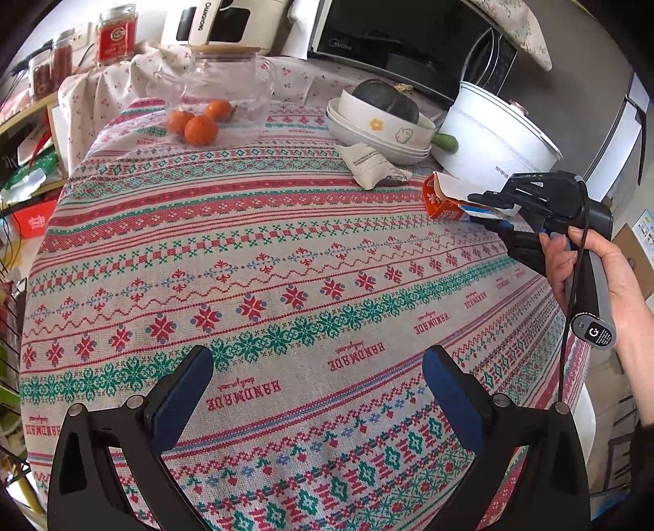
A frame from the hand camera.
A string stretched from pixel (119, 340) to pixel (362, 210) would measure 0.230 metres.
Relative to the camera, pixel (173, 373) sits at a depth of 0.072 metres.
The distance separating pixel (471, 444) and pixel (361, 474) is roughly 0.080 metres.
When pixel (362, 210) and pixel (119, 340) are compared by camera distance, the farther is pixel (362, 210).
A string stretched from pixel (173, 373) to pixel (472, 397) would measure 0.098 metres.
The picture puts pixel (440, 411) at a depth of 0.135 metres.
